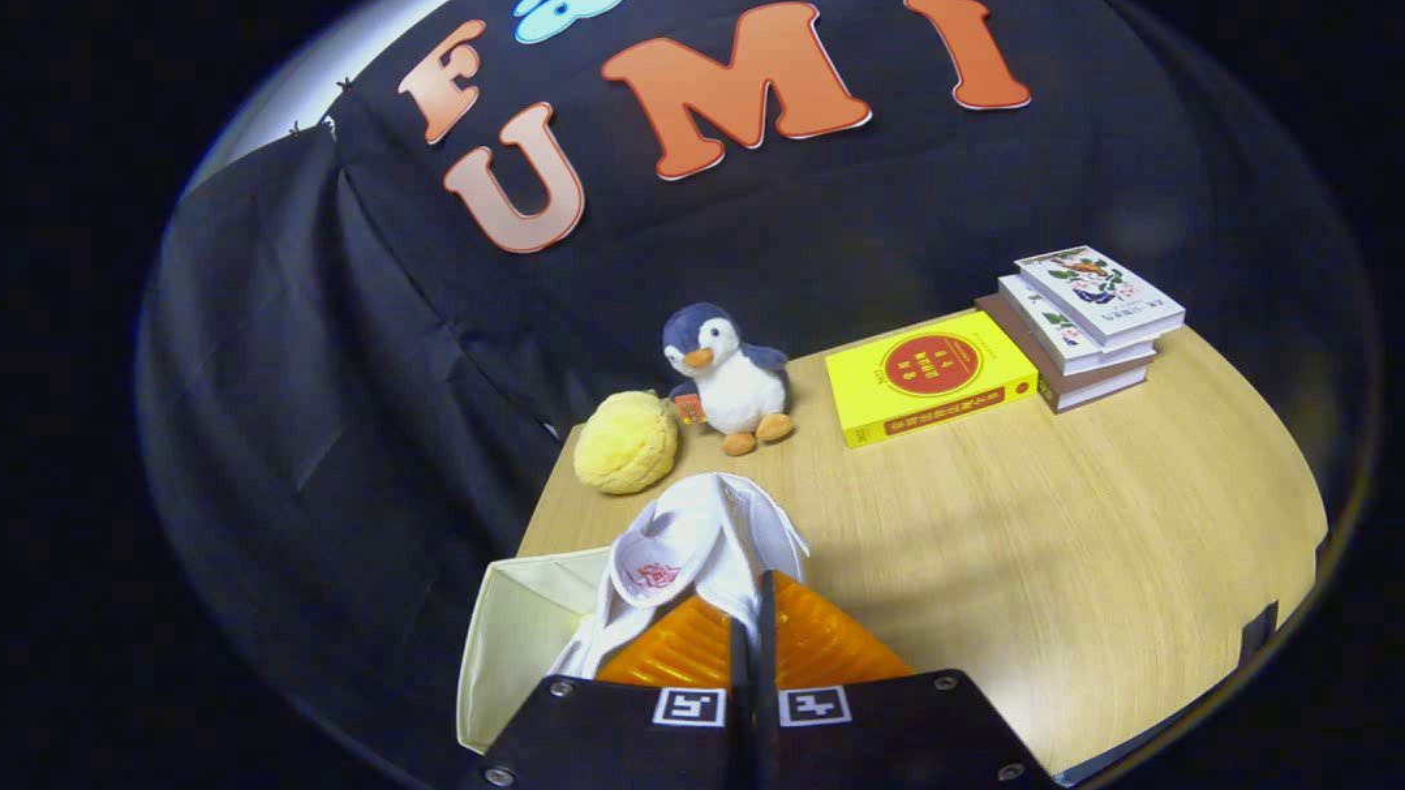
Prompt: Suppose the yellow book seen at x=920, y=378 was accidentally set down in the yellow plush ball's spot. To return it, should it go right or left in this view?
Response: Right

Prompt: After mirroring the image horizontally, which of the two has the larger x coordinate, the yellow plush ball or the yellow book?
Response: The yellow plush ball

